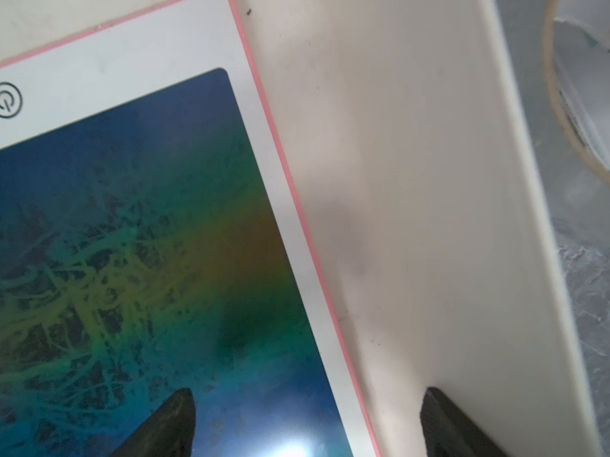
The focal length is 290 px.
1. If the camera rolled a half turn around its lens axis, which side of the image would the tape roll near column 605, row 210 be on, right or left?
Left.
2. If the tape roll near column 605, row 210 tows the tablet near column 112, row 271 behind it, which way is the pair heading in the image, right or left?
Right.
